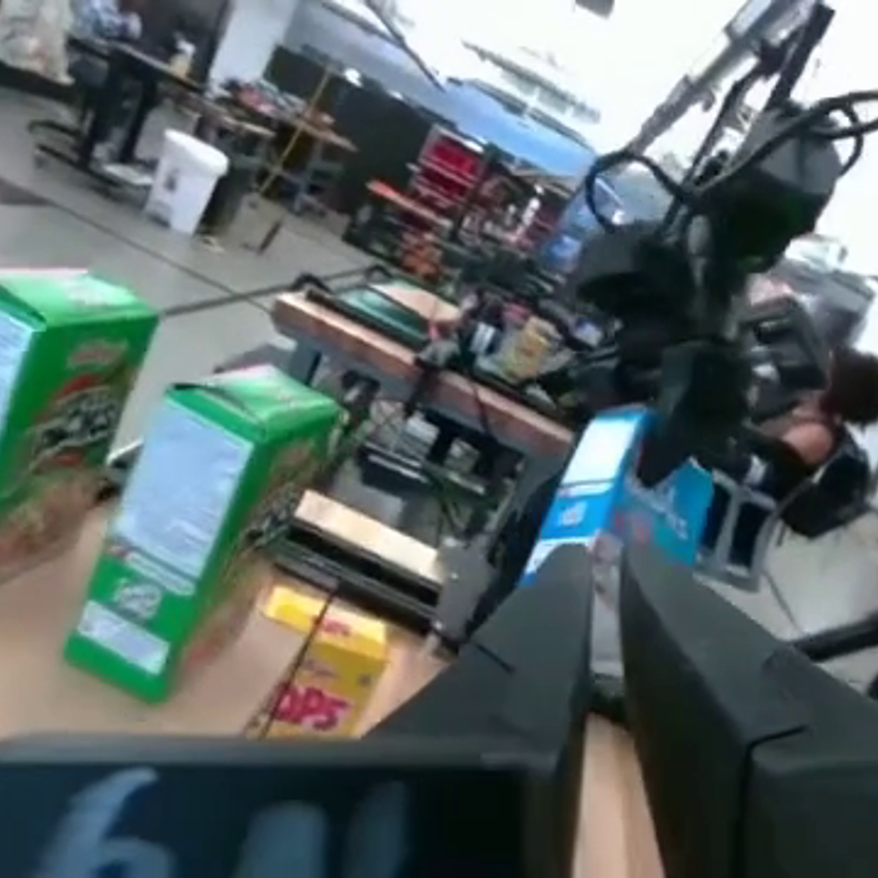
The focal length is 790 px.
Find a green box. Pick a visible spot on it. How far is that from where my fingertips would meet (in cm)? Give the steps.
Where the fingertips would meet: pixel (615, 583), depth ≈ 11.0 cm
Green box: pixel (247, 428), depth ≈ 27.5 cm
Forward = object depth - fingertip depth = 27.5 - 11.0 = 16.5 cm
Right of the fingertips ≈ -11.3 cm
Down from the fingertips ≈ -2.5 cm
Straight-line distance = √(forward² + right² + down²) = √(16.5² + (-11.3)² + (-2.5)²) = 20.2 cm
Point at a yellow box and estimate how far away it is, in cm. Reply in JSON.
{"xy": [318, 710], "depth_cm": 45.3}
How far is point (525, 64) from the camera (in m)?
4.67
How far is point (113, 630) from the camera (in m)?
0.29
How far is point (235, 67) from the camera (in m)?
4.88
